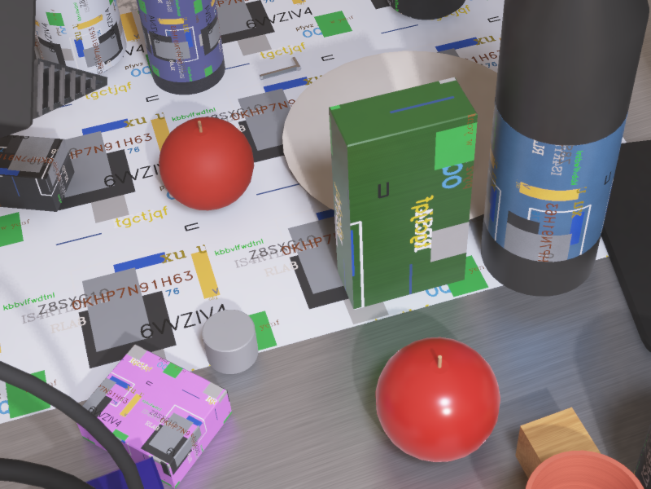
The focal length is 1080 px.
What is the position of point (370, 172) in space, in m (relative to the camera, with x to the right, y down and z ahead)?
(0.030, -0.047, 0.711)

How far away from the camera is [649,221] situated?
2.775 ft

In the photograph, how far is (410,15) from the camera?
3.400 ft

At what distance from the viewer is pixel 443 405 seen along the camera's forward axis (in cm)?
67.4

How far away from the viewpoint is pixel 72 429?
29.75 inches

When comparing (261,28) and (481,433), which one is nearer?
(481,433)

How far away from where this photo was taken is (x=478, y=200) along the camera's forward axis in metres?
0.86

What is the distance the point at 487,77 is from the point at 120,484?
19.69 inches

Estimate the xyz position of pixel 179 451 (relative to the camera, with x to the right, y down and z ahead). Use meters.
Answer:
(-0.095, 0.134, 0.706)

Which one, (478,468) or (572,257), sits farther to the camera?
(572,257)

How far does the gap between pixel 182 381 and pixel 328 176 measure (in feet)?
0.77

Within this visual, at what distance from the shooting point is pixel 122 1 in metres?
2.59

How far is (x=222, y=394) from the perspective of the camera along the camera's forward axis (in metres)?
0.73

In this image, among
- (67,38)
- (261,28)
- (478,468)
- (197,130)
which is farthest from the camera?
(261,28)

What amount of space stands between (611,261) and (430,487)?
0.24m

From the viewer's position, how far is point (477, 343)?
0.79m

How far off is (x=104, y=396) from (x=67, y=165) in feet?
0.82
